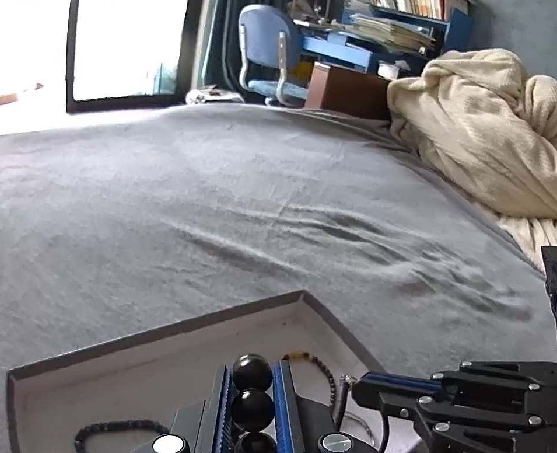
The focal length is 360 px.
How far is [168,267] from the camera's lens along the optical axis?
404 millimetres

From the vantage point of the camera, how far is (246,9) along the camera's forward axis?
1.288 metres

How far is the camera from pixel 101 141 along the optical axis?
69.5 cm

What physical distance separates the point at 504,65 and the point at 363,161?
23.27 inches

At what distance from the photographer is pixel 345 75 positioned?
114.6 centimetres

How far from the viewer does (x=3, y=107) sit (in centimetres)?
213.9

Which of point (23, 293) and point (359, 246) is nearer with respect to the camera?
point (23, 293)

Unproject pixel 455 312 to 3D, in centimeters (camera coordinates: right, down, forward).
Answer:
(25.3, 11.1, 45.4)

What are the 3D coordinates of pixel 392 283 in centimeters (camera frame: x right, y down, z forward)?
(15.7, 7.3, 46.9)

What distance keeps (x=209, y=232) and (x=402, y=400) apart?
0.363 meters

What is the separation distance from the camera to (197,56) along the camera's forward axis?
2219mm

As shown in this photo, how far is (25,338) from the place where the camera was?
0.263 m

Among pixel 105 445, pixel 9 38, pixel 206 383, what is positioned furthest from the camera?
pixel 9 38

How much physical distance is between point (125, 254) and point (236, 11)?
2080 millimetres

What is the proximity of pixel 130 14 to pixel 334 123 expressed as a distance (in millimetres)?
1861

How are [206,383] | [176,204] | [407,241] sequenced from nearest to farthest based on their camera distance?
[206,383], [176,204], [407,241]

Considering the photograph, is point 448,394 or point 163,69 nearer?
point 448,394

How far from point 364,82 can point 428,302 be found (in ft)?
3.158

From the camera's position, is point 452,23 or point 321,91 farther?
point 452,23

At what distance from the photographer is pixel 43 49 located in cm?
200.9

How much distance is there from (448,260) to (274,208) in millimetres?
329

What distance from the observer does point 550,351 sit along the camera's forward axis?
43.6cm

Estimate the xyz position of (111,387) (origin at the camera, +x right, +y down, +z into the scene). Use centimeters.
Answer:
(-13.7, 12.8, 24.9)
